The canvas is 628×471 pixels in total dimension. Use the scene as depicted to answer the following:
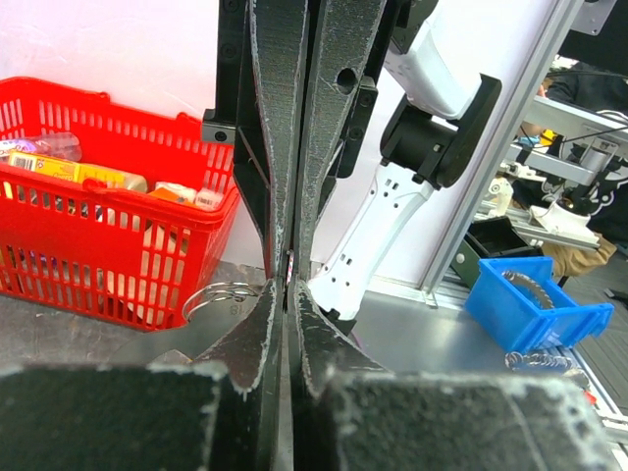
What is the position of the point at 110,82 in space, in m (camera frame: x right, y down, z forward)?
(-0.354, -0.265, 0.714)

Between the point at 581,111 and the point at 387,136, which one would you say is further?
the point at 581,111

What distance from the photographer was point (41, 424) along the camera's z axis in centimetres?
2.9

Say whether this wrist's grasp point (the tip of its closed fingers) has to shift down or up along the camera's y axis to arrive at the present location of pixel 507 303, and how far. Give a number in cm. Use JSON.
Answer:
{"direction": "down", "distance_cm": 10.4}

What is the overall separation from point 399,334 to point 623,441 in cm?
36.7

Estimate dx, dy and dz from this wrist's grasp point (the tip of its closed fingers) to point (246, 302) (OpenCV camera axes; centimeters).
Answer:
(-10.6, 9.6, 57.5)

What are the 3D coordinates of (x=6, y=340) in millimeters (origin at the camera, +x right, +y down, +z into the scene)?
(-409, 140, 536)

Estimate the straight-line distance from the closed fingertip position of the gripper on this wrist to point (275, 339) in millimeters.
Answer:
55

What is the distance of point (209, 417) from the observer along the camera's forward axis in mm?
31

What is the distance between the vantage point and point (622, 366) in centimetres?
234.1

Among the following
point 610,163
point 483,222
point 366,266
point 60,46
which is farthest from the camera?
point 483,222

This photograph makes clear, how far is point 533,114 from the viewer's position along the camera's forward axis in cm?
84.4

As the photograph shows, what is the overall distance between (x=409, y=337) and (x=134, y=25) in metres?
0.702

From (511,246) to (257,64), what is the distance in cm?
100.9

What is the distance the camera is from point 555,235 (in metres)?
1.292

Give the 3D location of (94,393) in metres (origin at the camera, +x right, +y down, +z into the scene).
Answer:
(-0.017, 0.012, 0.031)

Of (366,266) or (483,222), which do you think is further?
(483,222)

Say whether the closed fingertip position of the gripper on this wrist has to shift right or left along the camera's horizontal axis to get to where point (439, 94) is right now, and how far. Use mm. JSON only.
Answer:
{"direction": "right", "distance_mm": 131}

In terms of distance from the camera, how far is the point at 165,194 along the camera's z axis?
2.365 ft

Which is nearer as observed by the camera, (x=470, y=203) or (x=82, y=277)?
(x=82, y=277)

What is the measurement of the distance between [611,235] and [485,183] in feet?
3.041

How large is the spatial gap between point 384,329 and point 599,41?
2.075ft

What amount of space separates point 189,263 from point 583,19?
0.794 m

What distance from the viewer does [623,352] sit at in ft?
8.060

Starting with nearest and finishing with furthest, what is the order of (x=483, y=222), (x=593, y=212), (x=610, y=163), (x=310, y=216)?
1. (x=310, y=216)
2. (x=610, y=163)
3. (x=483, y=222)
4. (x=593, y=212)

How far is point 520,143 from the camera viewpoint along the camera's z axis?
860 mm

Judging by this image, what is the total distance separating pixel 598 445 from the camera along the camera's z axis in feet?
0.101
